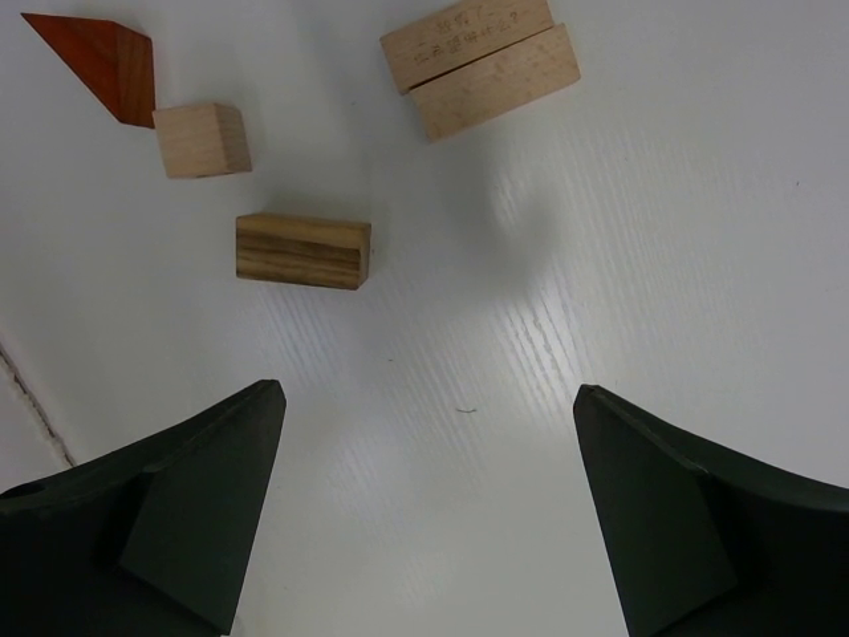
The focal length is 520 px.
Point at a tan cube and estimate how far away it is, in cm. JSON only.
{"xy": [202, 136], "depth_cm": 23.3}
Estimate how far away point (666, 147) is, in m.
0.25
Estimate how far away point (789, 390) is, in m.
0.28
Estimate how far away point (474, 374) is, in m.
0.29
